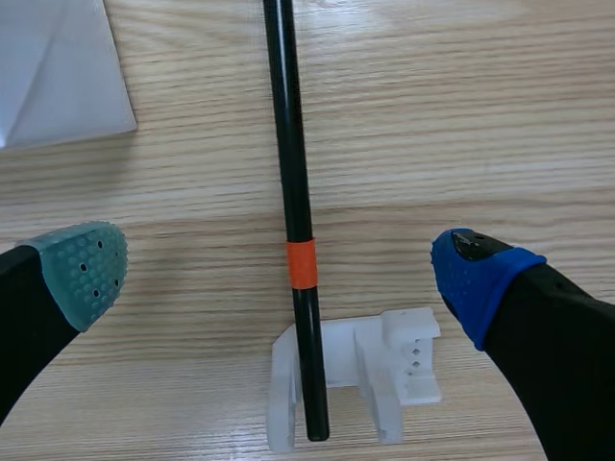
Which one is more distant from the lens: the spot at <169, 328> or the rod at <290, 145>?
The spot at <169, 328>.
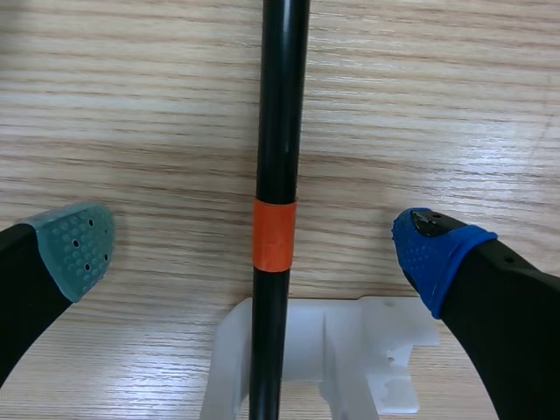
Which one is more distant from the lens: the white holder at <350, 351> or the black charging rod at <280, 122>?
The white holder.
